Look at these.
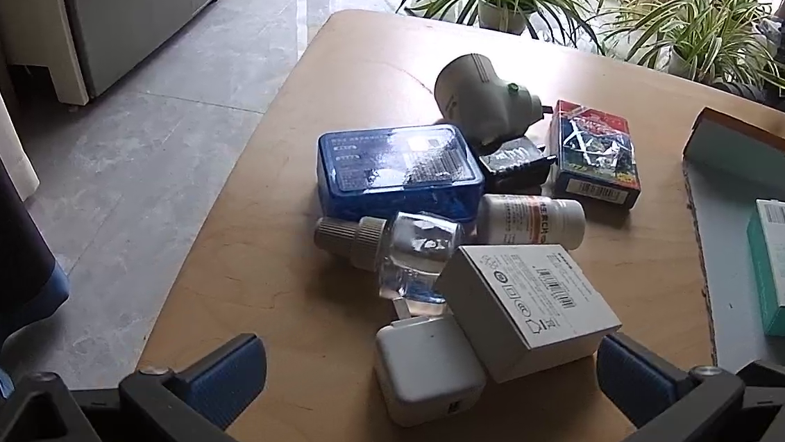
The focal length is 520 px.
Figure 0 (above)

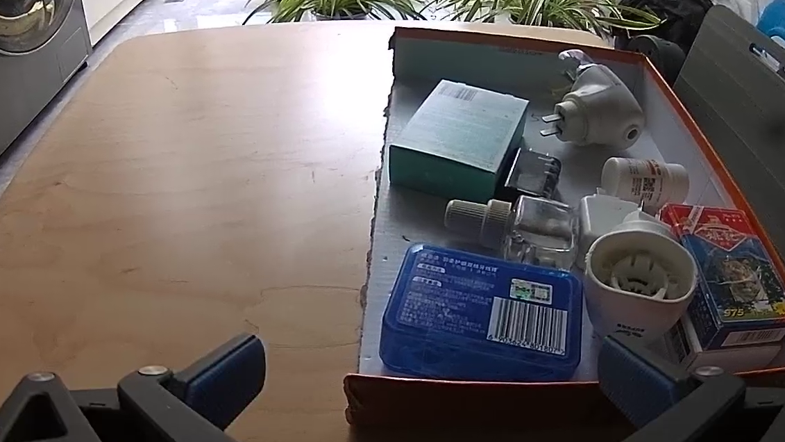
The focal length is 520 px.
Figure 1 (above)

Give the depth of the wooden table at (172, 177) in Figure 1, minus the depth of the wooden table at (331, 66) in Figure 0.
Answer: -77 millimeters
